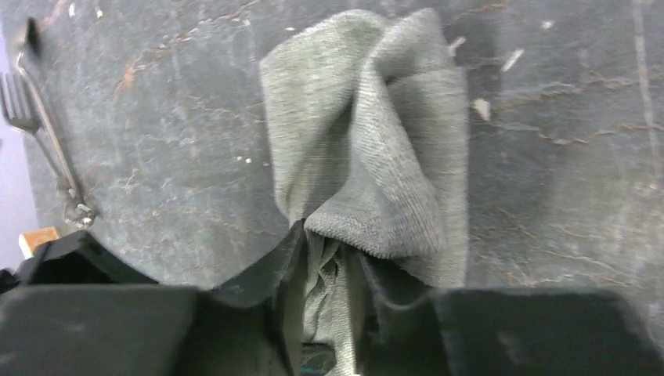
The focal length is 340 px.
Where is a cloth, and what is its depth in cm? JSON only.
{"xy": [362, 81], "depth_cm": 11.5}
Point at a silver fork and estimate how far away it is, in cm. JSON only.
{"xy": [17, 103], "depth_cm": 38.8}
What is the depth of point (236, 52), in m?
0.182
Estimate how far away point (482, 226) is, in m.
0.128
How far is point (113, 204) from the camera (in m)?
0.303
